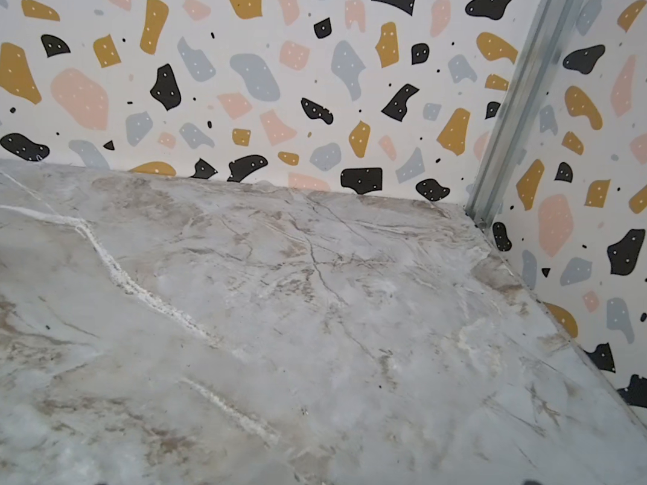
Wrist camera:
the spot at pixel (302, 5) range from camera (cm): 44.3
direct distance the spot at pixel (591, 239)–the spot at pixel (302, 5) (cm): 36.9
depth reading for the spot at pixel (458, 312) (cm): 34.0
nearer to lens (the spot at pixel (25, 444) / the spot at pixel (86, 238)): spot at pixel (25, 444)
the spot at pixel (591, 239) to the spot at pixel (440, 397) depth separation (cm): 14.9
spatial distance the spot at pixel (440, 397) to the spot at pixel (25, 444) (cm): 23.3
